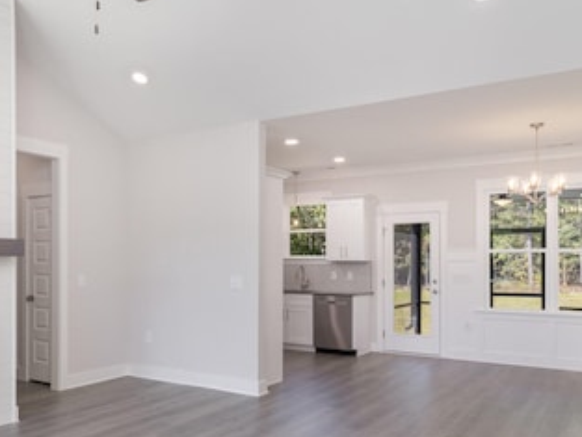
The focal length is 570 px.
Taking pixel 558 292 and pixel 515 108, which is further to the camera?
pixel 558 292

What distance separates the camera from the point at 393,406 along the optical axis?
17.1 feet

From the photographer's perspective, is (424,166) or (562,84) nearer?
(562,84)

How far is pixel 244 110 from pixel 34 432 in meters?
3.50

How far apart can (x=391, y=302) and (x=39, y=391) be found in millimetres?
5133

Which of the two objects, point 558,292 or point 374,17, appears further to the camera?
point 558,292

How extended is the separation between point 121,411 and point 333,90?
135 inches

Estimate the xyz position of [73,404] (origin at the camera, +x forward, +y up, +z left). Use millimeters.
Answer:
(4933, -1730, 2028)

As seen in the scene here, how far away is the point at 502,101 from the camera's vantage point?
533 cm

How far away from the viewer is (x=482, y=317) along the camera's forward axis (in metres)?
7.82

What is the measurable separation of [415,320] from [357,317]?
2.73ft

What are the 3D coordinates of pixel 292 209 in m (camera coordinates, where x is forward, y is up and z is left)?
(9.37, 0.13, 0.00)

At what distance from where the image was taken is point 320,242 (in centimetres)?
905

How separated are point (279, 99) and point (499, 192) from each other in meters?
3.82

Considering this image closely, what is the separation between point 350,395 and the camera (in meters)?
5.63

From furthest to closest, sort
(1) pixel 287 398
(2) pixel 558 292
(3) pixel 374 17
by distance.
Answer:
(2) pixel 558 292 > (1) pixel 287 398 > (3) pixel 374 17

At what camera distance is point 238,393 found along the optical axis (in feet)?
18.2

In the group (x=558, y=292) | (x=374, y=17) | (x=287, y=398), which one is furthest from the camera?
(x=558, y=292)

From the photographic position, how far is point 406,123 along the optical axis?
6.09m

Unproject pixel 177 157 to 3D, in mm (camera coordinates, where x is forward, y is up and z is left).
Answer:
(6275, 668, 1276)

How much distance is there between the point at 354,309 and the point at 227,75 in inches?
168

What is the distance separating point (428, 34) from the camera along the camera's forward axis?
4.42 m

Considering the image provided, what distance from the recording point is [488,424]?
4672 millimetres
